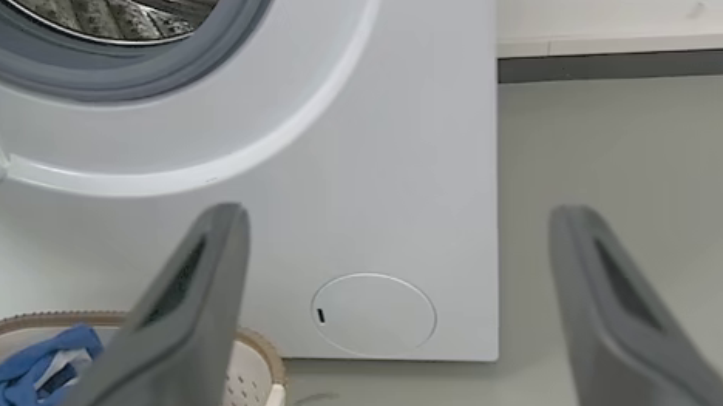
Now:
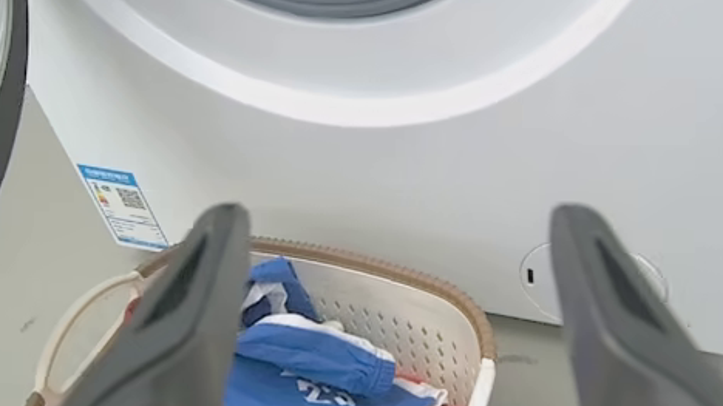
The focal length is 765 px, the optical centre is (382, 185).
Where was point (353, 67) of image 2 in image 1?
[137, 143]
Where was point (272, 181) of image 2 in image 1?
[73, 258]
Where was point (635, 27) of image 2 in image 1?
[364, 87]
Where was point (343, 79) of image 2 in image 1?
[130, 155]
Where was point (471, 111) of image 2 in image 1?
[245, 172]
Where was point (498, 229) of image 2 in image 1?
[285, 276]
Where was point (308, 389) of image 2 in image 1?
out of view
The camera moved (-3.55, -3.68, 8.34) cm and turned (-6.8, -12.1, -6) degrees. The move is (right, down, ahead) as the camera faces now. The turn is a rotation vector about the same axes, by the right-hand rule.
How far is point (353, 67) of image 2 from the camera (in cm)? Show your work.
Match in image 1: (137, 143)
Lens distortion: small
Without the rotation = (137, 143) rotated by (6.8, 12.1, 6) degrees = (314, 38)
Parallax in x = 314 - 353 = -39 px
Pixels from centre = 314 - 382 = -68 px
Depth = (focal length * move right - pixels from centre * move ahead) / parallax = (765 * (-3.55) - (-68) * 8.34) / (-39) = (-2715.75 - (-567.12)) / (-39) = -2148.63 / (-39) = 55.1 cm
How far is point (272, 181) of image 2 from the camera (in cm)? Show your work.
Match in image 1: (73, 258)
Lens distortion: small
Without the rotation = (73, 258) rotated by (6.8, 12.1, 6) degrees = (248, 143)
Parallax in y = 143 - 181 = -38 px
Pixels from centre = 143 - 185 = -42 px
Depth = (focal length * move down - pixels from centre * move ahead) / parallax = (765 * (-3.68) - (-42) * 8.34) / (-38) = (-2815.2 - (-350.28)) / (-38) = -2464.92 / (-38) = 64.9 cm
